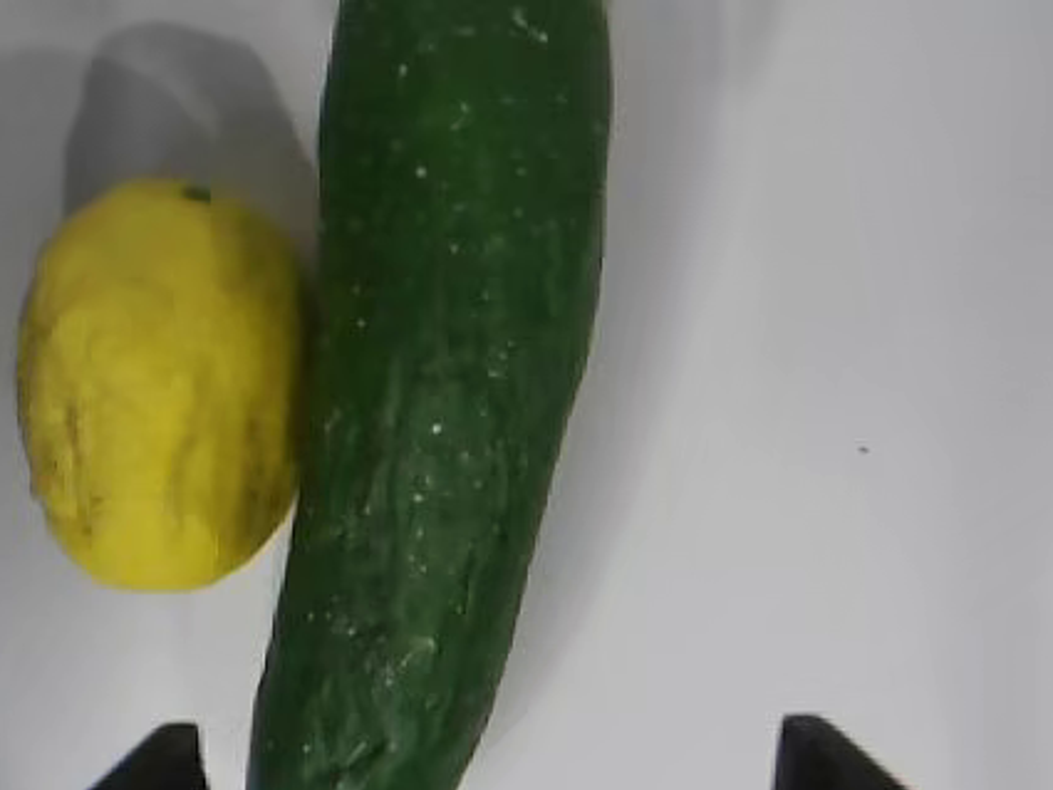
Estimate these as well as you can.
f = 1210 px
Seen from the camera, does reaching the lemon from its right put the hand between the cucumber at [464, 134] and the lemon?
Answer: Yes.
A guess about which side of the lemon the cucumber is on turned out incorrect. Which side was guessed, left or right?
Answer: Left.
